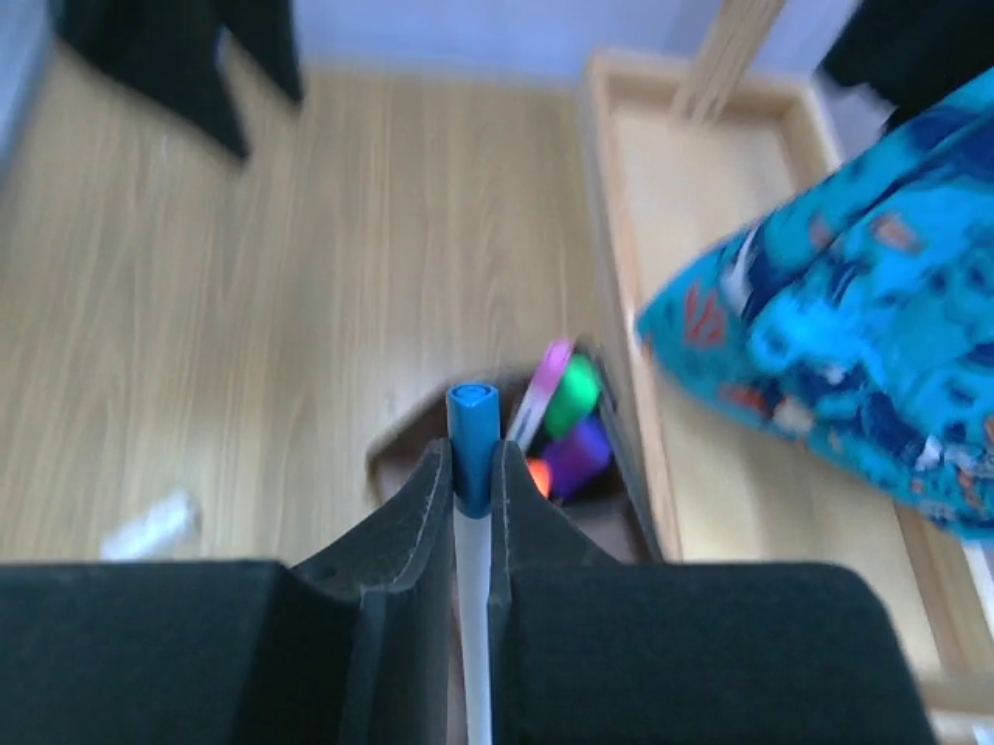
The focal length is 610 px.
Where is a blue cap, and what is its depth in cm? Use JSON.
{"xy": [472, 416], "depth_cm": 13.5}
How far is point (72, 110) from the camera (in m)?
0.52
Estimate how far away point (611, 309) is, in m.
0.49
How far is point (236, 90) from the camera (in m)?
0.56
